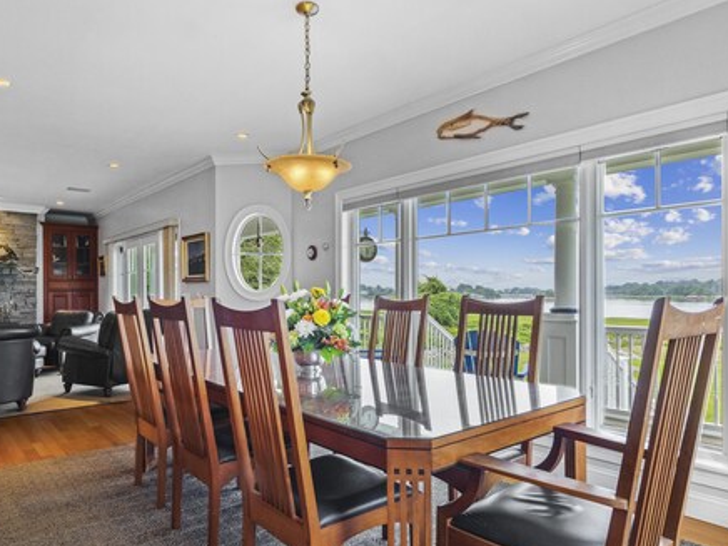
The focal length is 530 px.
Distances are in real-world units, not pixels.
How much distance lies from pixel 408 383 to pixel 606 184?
1877mm

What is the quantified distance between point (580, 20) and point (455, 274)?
1823mm

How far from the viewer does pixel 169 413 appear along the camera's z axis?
2425 mm

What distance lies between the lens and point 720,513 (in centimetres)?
266

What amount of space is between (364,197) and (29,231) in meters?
6.88

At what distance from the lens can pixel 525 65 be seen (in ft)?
11.4

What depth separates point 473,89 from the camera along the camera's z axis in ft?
12.5

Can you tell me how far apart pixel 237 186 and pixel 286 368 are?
4.42 metres

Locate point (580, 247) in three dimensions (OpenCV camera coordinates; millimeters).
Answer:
(1287, -143, 3317)

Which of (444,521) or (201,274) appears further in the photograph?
(201,274)

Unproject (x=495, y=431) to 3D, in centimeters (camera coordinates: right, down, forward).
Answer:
(40, 49, 166)

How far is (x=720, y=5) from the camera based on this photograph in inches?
109

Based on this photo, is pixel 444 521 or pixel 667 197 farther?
pixel 667 197

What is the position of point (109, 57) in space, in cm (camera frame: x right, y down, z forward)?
(-159, -134, 327)

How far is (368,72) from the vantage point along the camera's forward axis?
363cm

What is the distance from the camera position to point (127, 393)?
5552 millimetres

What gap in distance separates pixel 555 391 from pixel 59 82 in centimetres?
369

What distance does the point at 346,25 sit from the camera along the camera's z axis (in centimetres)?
298

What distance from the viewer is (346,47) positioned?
3.24 m

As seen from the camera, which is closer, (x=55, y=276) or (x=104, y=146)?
(x=104, y=146)

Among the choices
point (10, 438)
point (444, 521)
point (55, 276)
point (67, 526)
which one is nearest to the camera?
point (444, 521)

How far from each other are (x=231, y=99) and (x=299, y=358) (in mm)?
2305

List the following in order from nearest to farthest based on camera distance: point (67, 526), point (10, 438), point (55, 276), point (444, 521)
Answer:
point (444, 521) < point (67, 526) < point (10, 438) < point (55, 276)
